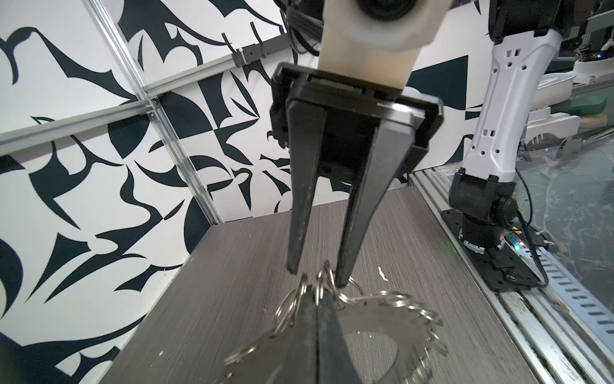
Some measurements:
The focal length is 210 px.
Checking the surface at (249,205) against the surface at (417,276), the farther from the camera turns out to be the surface at (249,205).
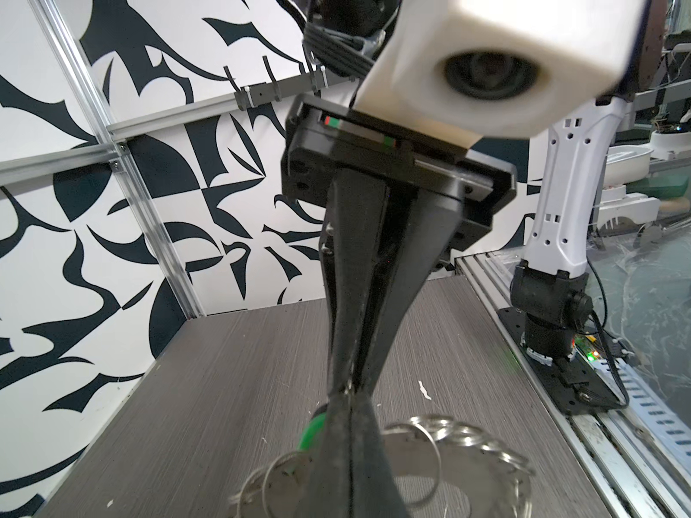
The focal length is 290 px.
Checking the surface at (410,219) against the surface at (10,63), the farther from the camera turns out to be the surface at (10,63).
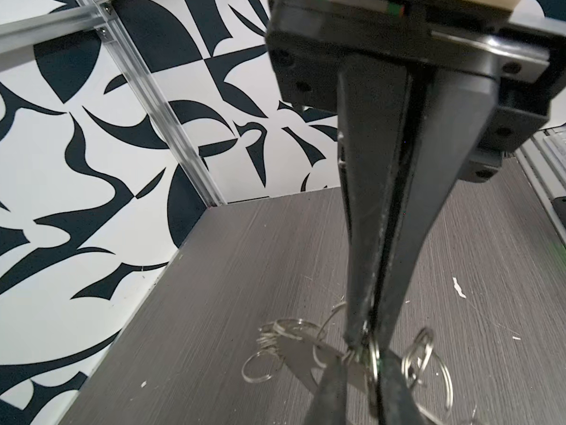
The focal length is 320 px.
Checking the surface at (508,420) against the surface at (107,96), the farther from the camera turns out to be the surface at (107,96).
